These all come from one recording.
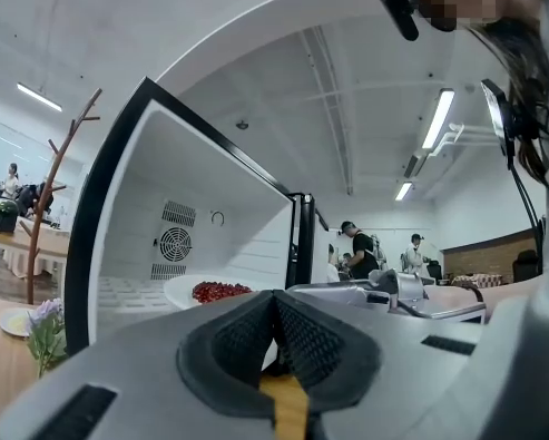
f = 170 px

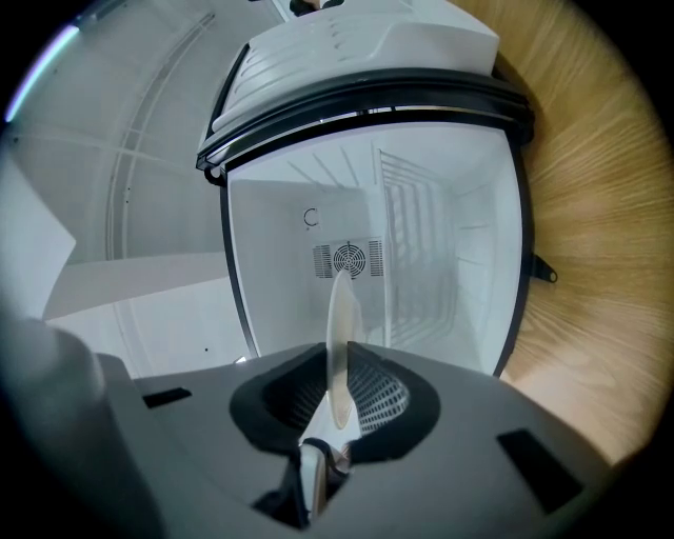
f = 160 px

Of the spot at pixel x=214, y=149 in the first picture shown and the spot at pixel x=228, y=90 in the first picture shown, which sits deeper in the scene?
the spot at pixel x=228, y=90 in the first picture shown
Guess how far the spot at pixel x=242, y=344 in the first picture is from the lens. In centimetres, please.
7.7 cm
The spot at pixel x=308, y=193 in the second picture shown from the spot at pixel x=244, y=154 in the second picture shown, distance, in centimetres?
16.5 cm
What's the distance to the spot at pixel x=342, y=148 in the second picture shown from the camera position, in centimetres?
18.5 cm
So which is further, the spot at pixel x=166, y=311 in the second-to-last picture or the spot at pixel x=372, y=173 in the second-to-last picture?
the spot at pixel x=372, y=173 in the second-to-last picture
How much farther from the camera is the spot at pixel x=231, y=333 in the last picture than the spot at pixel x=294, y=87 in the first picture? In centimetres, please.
35.5 cm
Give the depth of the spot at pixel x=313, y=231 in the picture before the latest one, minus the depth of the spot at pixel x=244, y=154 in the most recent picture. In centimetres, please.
23.5 cm
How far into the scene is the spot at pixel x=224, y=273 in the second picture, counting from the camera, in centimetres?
110.4 cm
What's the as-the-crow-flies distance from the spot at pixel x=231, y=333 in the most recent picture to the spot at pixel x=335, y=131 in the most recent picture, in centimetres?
320.9 cm
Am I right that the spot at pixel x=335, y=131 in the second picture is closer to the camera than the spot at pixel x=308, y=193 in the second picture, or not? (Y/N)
Y
